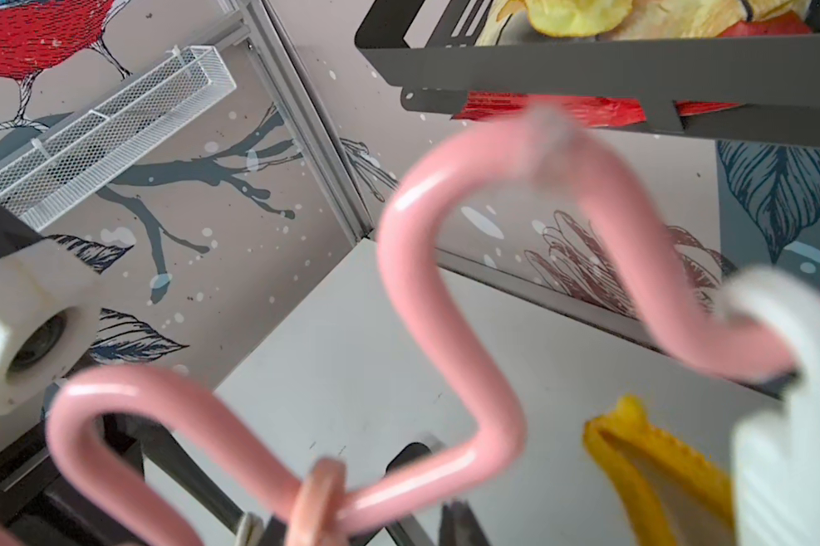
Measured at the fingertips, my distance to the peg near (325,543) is 0.7 in.
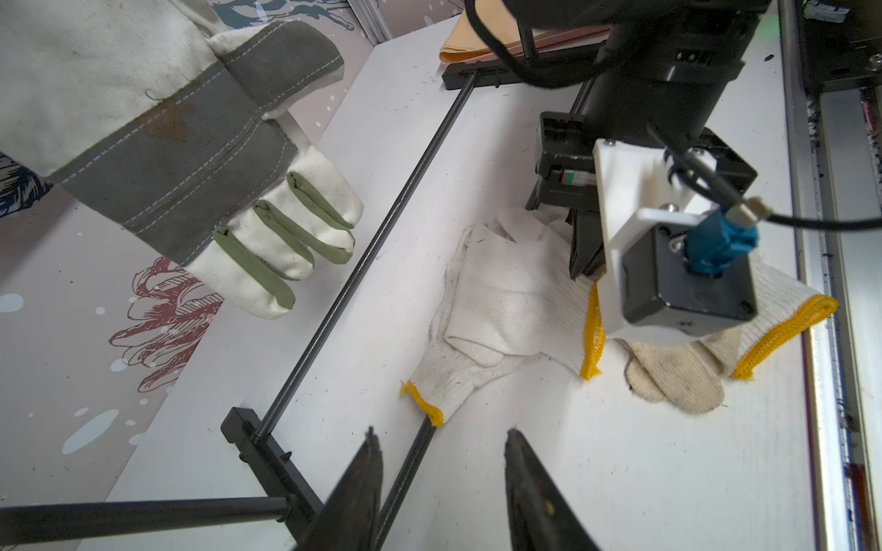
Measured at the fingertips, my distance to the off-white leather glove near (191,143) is 9.3 in.
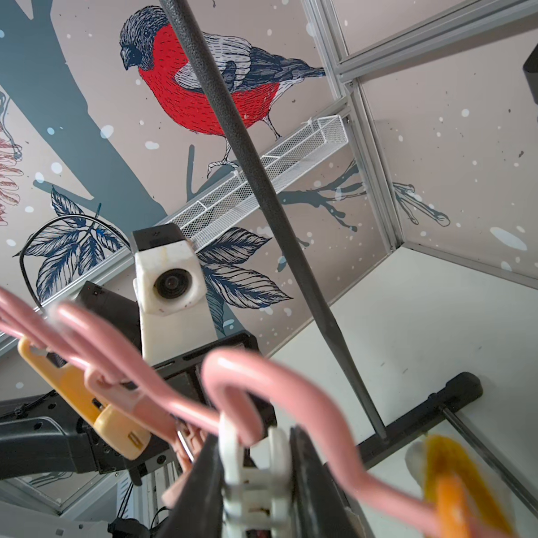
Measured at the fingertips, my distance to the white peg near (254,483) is 0.7 in.
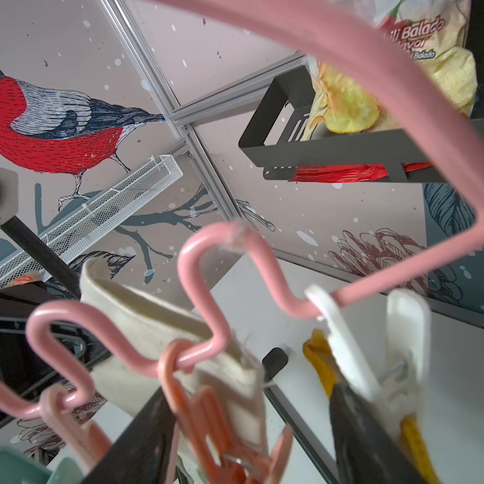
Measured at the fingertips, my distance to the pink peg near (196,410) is 0.8 in.
